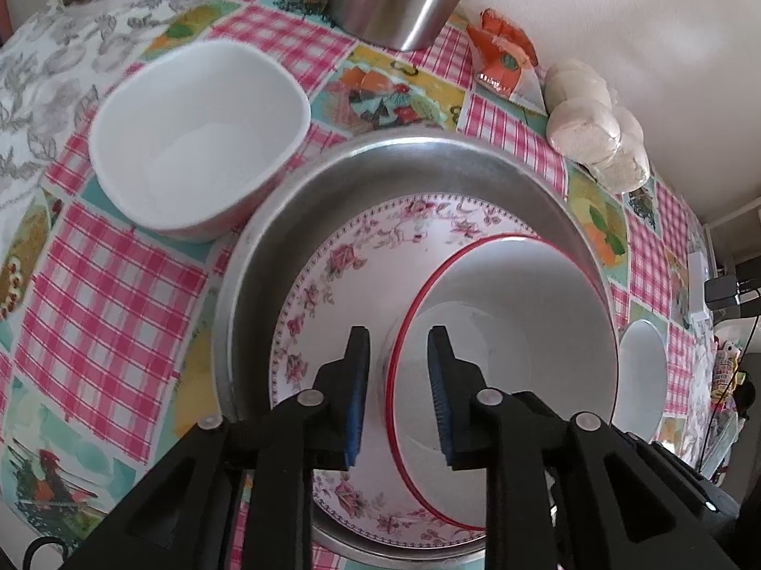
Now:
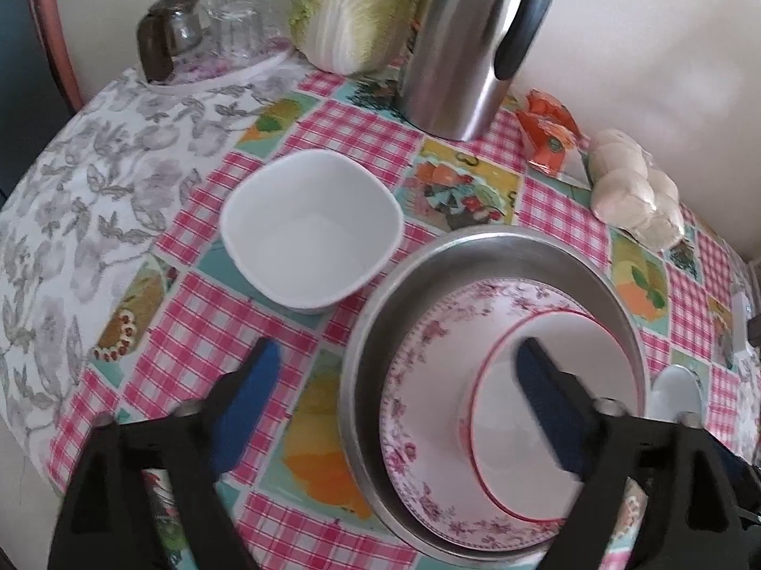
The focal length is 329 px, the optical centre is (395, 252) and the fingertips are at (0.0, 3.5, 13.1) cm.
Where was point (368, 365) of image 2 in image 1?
[252, 305]
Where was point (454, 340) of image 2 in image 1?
[372, 274]
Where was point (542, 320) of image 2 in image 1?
[493, 250]
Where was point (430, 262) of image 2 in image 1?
[342, 169]
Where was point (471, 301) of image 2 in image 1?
[397, 222]
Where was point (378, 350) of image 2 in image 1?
[268, 286]
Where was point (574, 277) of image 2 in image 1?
[530, 201]
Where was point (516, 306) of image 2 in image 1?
[457, 232]
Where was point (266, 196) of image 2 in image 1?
[151, 98]
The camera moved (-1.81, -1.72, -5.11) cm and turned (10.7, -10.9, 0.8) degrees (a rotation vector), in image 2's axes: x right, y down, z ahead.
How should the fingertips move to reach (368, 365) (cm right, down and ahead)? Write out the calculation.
Match in image 1: (252, 305)
Lens distortion: too large to triangulate
Estimated depth: about 17.1 cm
Right of the camera: about -1.5 cm
Down from the camera: about 6.2 cm
From the fingertips = (right, down, depth) - fingertips = (-1.5, 6.2, 17.1) - (0.0, 3.5, 13.1) = (-1.5, 2.7, 4.0) cm
Is that point where the fingertips would close? no
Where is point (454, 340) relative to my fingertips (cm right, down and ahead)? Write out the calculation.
Match in image 1: (372, 274)
Lens distortion: too large to triangulate
Estimated depth: about 20.8 cm
Right of the camera: about 3.8 cm
Down from the camera: about 5.8 cm
From the fingertips = (right, down, depth) - fingertips = (3.8, 5.8, 20.8) - (0.0, 3.5, 13.1) = (3.8, 2.3, 7.7) cm
Is that point where the fingertips would close? no
